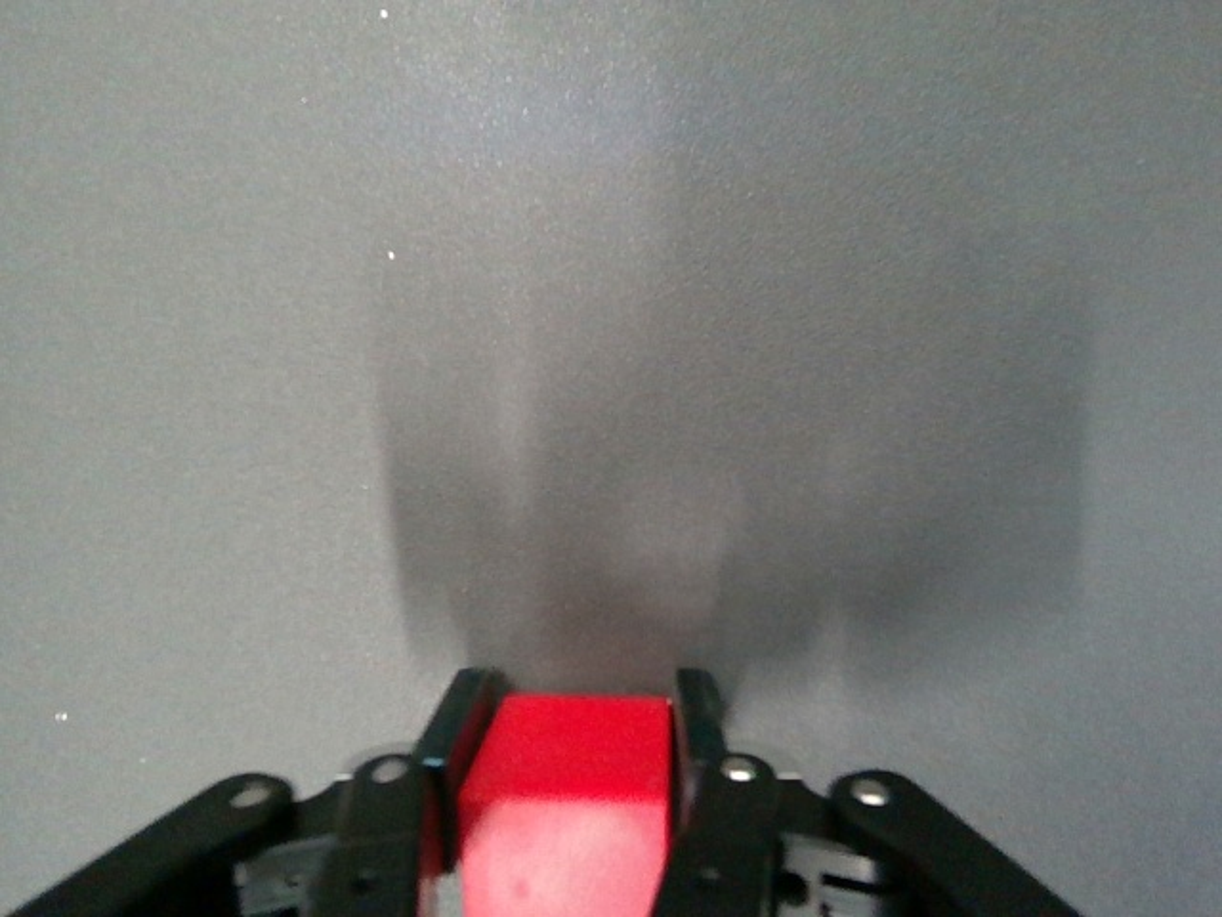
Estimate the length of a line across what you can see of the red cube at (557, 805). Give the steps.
Actual span ≈ 3.5 cm
Edges: (457, 805), (673, 805)
Span in the image = 673 − 457 = 216 px
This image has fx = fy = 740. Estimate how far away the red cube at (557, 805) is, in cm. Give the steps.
Distance = focal length × actual span / span in the image = 740 × 3.5 / 216 = 12.0 cm
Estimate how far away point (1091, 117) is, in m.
0.137
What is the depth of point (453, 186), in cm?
14.8
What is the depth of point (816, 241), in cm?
14.4
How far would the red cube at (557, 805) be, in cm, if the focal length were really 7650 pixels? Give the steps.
Distance = focal length × actual span / span in the image = 7650 × 3.5 / 216 = 124.0 cm
